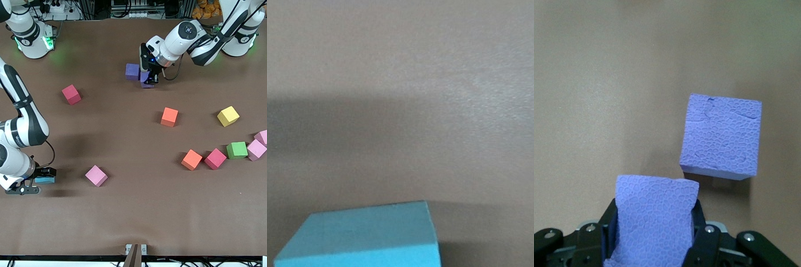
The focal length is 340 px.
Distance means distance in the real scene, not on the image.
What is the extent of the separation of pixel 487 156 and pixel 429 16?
77 millimetres

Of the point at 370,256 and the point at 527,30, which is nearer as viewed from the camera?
the point at 370,256

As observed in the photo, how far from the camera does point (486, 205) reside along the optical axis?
7.05 inches

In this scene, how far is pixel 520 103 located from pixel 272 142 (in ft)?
0.42

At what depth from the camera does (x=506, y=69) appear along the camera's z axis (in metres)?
0.17

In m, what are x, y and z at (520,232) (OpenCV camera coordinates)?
(0.065, 0.053, 0.180)

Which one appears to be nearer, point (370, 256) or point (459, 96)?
point (370, 256)

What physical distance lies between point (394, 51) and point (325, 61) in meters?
0.04

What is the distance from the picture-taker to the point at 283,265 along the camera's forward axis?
0.12m

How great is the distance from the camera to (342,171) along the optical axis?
17.8cm

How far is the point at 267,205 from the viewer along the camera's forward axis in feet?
0.59

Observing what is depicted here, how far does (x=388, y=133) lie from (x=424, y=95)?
0.03m

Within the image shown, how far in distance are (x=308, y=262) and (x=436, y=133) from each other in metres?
0.09

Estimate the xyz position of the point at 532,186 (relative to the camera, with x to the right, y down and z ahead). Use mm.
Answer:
(69, 28, 179)

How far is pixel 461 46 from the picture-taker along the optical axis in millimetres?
174

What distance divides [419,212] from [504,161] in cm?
5.4

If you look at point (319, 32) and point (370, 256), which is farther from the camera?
point (319, 32)

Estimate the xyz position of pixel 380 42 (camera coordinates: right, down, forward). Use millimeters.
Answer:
(-10, -45, 174)

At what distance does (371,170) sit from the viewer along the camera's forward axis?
7.00 inches

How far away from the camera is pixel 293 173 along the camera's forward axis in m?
0.18

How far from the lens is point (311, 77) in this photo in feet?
0.57
